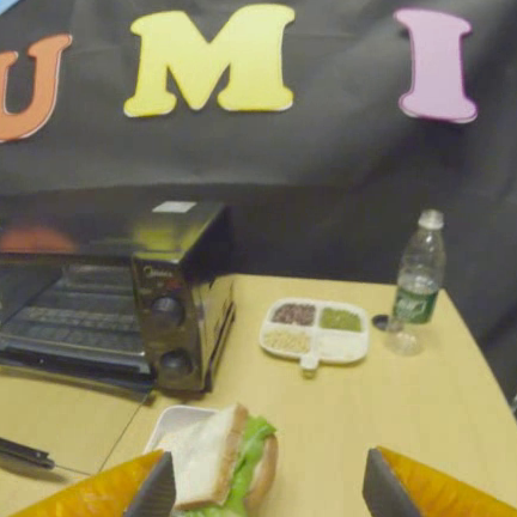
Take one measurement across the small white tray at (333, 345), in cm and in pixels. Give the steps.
Real span ~ 16.3 cm
Edge pixels: (261, 329), (368, 342)
Apparent span = sqrt((368 - 261)**2 + (342 - 329)**2) = 108 px
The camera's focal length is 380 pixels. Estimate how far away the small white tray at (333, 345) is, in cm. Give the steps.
Depth = focal length * real span / apparent span = 380 * 16.3 / 108 = 57.4 cm
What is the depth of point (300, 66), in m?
0.596
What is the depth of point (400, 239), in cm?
74.6
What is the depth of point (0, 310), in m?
0.461
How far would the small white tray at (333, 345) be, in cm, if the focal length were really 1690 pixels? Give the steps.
Depth = focal length * real span / apparent span = 1690 * 16.3 / 108 = 255.1 cm
